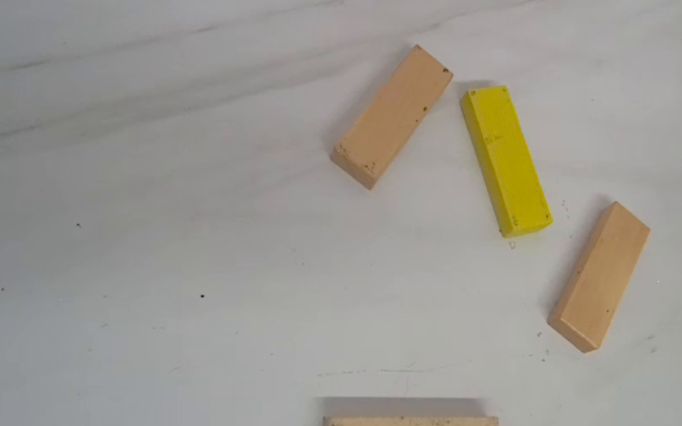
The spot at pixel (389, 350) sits 29.6 centimetres from the camera.
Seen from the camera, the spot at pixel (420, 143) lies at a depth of 34.3 centimetres.
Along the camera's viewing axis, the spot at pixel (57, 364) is 26.7 centimetres out.
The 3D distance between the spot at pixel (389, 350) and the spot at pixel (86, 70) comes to 20.6 centimetres.
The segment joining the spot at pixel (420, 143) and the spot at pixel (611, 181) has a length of 13.5 centimetres.
